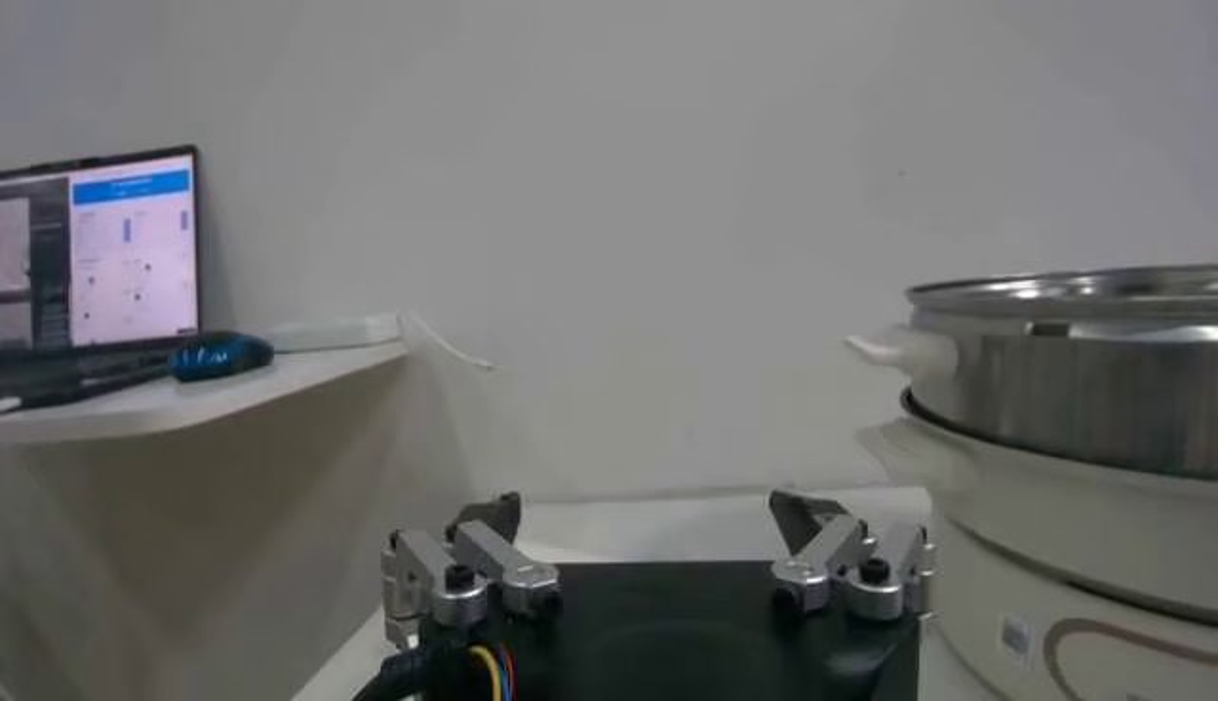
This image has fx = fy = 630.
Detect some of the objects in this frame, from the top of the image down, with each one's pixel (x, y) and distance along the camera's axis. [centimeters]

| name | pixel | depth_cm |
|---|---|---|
| laptop | [99, 277] | 71.3 |
| white power strip | [373, 330] | 63.4 |
| blue computer mouse | [212, 355] | 49.4 |
| white electric steamer pot | [1060, 429] | 27.4 |

